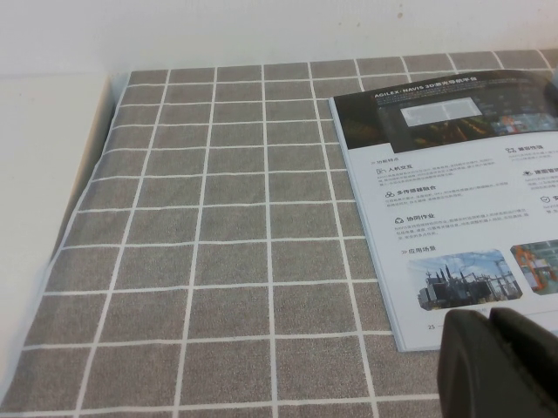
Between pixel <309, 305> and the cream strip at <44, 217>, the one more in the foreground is pixel <309, 305>.
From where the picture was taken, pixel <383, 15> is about 531 millimetres away.
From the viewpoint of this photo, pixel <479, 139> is 416 millimetres away.
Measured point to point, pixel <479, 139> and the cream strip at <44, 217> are 333 millimetres apart.
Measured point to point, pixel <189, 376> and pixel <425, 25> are 434 millimetres apart.
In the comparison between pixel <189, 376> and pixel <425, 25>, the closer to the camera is pixel <189, 376>.
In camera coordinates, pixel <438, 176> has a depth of 390 millimetres.
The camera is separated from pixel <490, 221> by 350 millimetres.
